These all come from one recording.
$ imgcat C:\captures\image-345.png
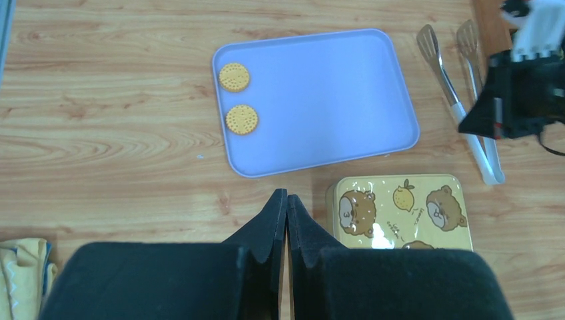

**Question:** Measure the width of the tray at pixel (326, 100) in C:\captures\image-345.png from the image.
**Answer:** Around 221 mm

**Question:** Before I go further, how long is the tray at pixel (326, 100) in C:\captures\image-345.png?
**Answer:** Around 314 mm

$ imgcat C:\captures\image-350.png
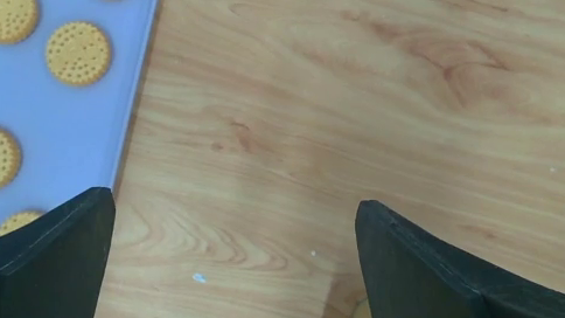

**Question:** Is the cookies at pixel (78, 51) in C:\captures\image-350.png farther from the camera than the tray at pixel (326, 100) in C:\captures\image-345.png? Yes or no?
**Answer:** No

